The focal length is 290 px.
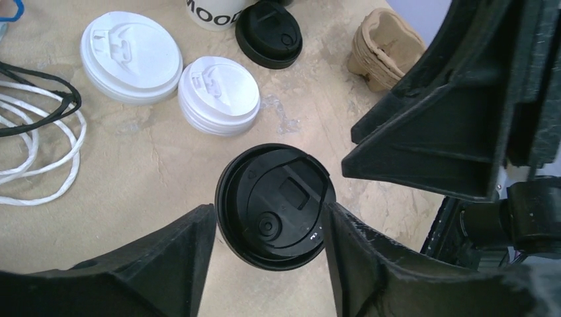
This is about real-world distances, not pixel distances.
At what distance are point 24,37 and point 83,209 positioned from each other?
0.170 metres

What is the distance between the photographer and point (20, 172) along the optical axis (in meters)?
0.216

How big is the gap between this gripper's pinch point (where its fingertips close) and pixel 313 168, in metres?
0.062

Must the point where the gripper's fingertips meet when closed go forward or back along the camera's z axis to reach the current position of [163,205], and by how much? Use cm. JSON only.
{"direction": "forward", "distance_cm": 12.1}

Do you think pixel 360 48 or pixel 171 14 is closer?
pixel 171 14

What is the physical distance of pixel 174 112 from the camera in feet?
0.978

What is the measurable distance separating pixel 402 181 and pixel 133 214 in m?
0.229

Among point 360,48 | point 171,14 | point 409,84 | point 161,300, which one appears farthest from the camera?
point 360,48

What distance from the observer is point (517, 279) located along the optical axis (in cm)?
3.4

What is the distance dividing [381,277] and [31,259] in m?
0.271

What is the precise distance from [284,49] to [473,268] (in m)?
0.402

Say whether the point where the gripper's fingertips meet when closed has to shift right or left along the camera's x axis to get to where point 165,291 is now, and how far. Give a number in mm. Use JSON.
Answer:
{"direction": "left", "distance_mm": 30}

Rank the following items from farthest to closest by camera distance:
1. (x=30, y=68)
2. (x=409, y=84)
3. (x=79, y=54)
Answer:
(x=79, y=54), (x=30, y=68), (x=409, y=84)

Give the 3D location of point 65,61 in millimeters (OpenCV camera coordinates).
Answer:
(-209, -96, 268)

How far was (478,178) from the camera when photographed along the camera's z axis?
0.481 ft

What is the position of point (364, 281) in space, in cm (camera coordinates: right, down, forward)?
(2.4, 3.6, 8.5)

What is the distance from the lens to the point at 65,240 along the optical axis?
231 millimetres

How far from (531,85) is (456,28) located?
7.1cm

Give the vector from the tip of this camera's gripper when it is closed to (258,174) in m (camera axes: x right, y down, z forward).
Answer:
(-0.009, -0.016, 0.036)

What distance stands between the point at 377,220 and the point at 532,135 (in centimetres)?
25.6

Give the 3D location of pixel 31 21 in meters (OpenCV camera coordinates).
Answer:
(-0.239, -0.132, 0.266)

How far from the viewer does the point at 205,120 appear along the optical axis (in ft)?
0.946

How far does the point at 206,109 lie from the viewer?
0.283 m

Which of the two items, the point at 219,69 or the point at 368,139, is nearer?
the point at 368,139

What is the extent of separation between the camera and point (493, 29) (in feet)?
0.353

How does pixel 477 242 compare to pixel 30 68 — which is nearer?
pixel 30 68

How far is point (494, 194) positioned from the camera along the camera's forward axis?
0.140 metres
